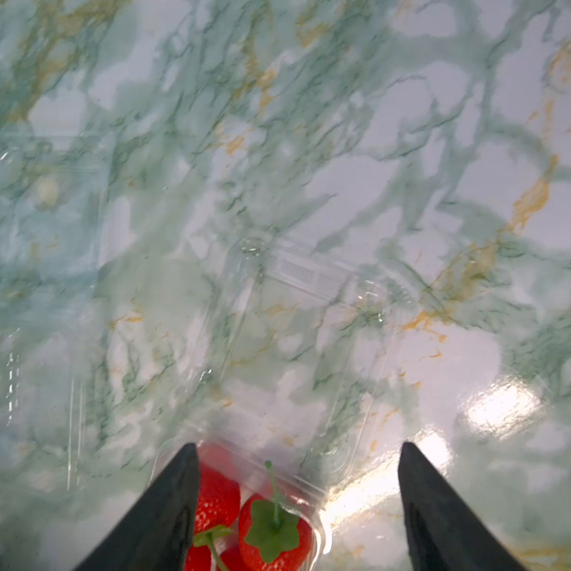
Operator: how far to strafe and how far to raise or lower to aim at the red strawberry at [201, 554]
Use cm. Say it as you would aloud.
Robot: Four centimetres left / ten centimetres down
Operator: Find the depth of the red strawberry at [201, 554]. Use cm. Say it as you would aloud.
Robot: Sixteen centimetres
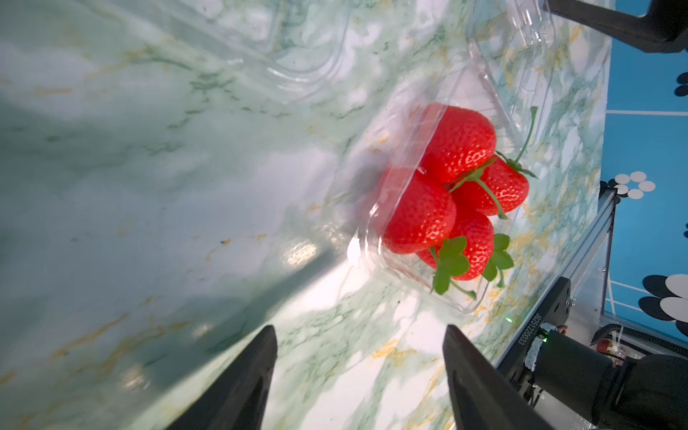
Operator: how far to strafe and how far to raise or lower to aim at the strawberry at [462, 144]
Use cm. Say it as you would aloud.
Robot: Five centimetres right / six centimetres up
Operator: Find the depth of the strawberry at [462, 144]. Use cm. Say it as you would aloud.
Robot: Twelve centimetres
